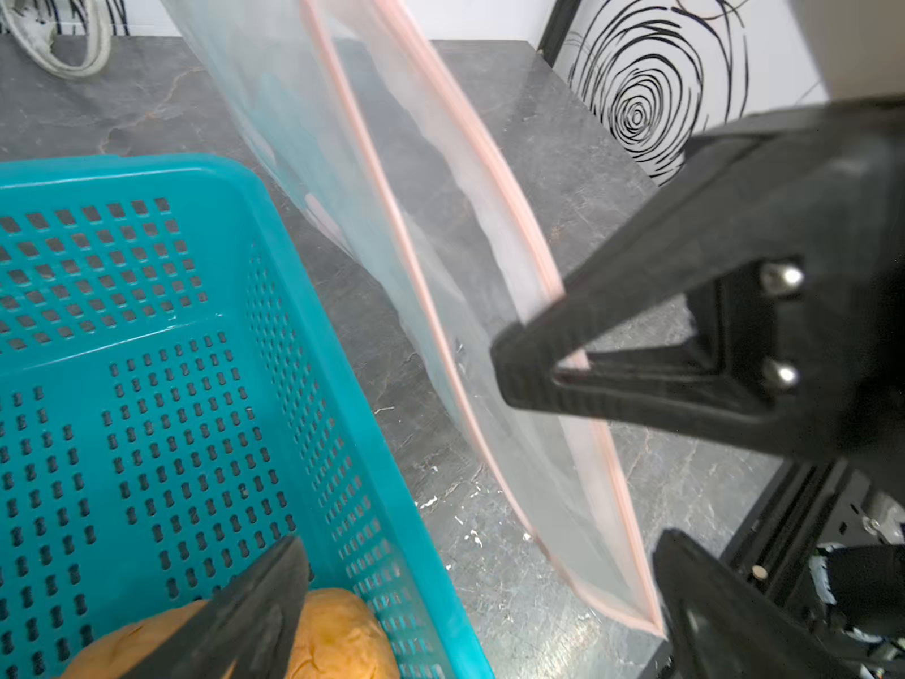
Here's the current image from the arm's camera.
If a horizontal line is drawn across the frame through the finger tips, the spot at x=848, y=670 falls below it.
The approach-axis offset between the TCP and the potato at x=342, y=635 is 3.9 centimeters.
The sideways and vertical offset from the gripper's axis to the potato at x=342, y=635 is 6.3 centimeters to the left and 10.8 centimeters down.
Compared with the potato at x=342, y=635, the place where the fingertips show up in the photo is higher.
